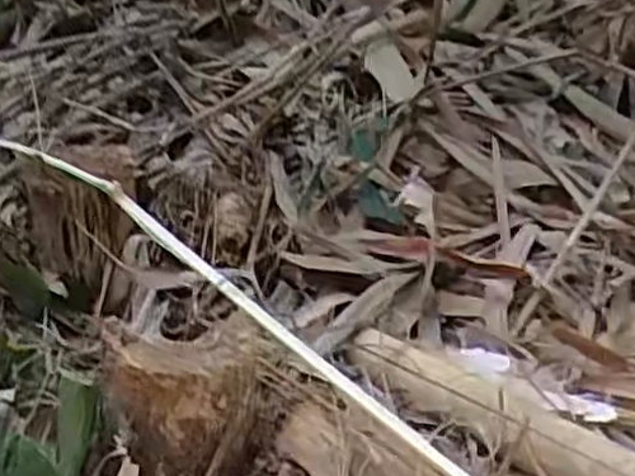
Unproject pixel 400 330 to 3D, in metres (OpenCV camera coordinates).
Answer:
(0.080, 0.089, 0.837)

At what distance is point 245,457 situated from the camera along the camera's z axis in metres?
0.654

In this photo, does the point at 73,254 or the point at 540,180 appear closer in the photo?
the point at 73,254

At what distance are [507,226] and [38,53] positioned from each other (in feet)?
2.413

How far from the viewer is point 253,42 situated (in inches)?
49.56

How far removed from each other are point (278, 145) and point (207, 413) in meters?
0.472

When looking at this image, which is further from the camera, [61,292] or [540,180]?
[540,180]

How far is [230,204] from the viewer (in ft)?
2.825

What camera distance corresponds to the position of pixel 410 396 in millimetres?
735

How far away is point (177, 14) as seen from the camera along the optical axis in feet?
3.523

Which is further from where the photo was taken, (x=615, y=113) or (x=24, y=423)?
(x=615, y=113)

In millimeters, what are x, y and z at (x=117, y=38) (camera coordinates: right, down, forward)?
(-261, -261, 1116)

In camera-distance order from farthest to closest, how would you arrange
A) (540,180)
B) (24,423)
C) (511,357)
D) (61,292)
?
(540,180)
(61,292)
(511,357)
(24,423)

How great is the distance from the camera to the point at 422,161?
0.999m

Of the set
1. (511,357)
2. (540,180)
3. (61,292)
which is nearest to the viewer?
(511,357)

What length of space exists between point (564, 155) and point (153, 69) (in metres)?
0.529

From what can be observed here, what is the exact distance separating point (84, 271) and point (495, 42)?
58.2cm

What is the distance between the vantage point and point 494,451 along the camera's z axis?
0.679 meters

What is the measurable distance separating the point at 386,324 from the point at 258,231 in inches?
6.38

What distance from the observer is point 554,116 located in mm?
1057

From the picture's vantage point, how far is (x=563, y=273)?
2.774 feet

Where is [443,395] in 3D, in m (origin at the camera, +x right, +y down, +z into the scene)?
(0.105, 0.131, 0.725)

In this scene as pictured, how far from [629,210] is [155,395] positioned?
0.580 meters
